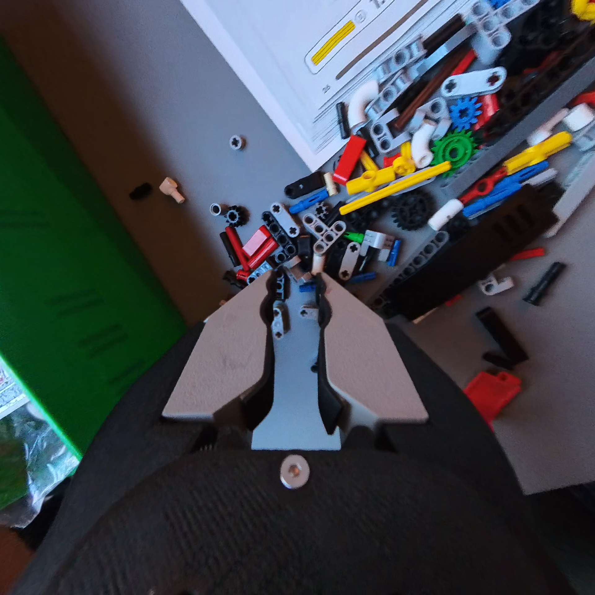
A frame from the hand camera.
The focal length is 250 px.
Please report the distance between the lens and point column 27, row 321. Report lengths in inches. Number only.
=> 4.1
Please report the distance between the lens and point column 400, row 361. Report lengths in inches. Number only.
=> 3.1
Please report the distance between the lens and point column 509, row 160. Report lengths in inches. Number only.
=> 4.7
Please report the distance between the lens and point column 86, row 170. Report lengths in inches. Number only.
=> 6.8
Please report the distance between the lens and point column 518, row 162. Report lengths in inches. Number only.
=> 4.7
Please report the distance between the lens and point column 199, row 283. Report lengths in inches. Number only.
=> 7.3
